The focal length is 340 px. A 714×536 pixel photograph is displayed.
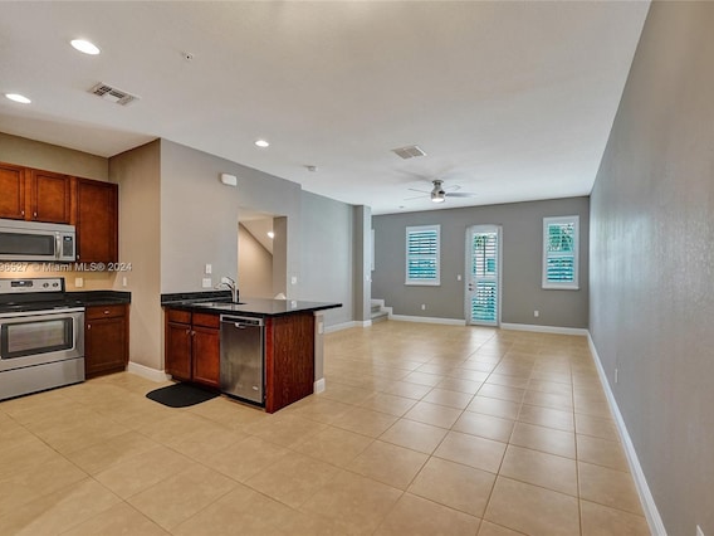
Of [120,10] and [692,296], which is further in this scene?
[120,10]

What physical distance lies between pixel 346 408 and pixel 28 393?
3.39 meters

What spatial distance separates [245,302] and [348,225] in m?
4.05

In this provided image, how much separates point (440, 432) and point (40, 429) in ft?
11.0

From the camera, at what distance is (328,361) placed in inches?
197

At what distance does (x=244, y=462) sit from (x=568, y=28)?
3.60 meters

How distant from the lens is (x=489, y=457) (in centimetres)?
243

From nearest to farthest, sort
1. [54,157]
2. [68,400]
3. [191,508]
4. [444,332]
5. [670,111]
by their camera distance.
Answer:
[670,111], [191,508], [68,400], [54,157], [444,332]

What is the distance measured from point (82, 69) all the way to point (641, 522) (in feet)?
15.7

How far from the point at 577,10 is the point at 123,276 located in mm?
5312

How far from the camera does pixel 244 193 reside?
16.6ft

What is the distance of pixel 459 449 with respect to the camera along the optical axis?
2.54m

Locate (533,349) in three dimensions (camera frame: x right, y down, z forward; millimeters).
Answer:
(3063, 1398, 5666)

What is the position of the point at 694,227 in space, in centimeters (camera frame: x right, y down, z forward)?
(133, -16, 126)

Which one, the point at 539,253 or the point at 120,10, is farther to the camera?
the point at 539,253

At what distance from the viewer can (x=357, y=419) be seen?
307 cm

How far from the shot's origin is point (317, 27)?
7.00 feet

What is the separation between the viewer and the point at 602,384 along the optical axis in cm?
382

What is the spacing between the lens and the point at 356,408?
3323 millimetres

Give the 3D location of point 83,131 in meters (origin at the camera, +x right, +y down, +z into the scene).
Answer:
(-3.02, -1.52, 3.91)

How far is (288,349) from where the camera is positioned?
11.2 feet

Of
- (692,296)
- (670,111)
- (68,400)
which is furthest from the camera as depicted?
(68,400)
